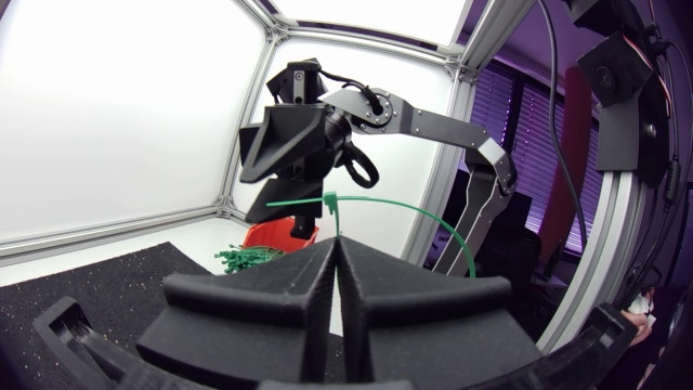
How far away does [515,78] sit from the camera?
6.667 ft

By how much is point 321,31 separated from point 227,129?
1.648 feet

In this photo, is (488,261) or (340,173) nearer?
(340,173)

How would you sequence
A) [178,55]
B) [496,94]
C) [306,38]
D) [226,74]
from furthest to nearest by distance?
[496,94] > [306,38] > [226,74] > [178,55]

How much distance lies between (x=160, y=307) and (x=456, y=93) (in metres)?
0.948

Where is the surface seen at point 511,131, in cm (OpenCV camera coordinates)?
(183.8, -47.0, 206.9)

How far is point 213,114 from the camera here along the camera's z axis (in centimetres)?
74.3

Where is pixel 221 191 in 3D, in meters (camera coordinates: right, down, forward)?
(-0.453, 0.058, 0.895)

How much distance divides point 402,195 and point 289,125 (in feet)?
2.156

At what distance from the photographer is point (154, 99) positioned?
49.0 cm

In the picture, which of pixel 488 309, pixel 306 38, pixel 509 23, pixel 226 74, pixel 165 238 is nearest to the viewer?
pixel 488 309

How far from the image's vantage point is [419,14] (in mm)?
545

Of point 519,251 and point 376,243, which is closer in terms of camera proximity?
point 376,243

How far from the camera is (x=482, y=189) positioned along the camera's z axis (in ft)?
1.202

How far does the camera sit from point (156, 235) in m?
0.545

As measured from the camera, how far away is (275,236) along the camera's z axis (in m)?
0.741

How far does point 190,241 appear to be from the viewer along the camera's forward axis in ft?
1.994

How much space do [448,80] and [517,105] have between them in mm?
2049

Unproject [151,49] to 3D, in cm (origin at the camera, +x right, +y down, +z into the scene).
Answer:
(-45.7, -31.4, 41.6)

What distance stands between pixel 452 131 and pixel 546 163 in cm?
276.9

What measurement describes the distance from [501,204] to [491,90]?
253.4cm

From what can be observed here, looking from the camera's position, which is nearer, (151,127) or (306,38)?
(151,127)

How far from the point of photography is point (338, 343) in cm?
39.6
